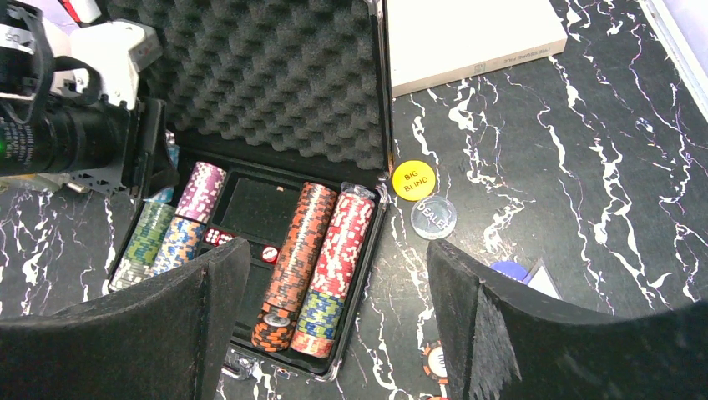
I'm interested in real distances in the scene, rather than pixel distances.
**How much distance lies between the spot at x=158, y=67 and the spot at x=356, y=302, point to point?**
It's about 0.314 metres.

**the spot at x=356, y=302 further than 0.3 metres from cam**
Yes.

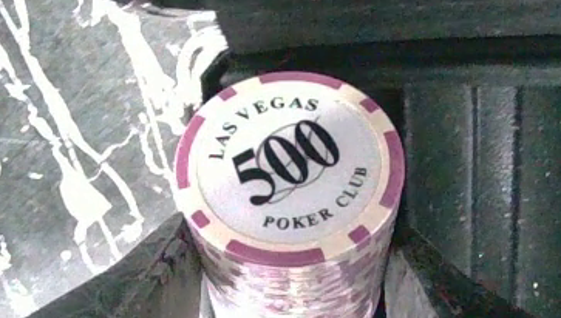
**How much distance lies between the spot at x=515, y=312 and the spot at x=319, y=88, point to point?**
It's about 0.053 metres.

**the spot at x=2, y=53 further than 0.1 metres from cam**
Yes.

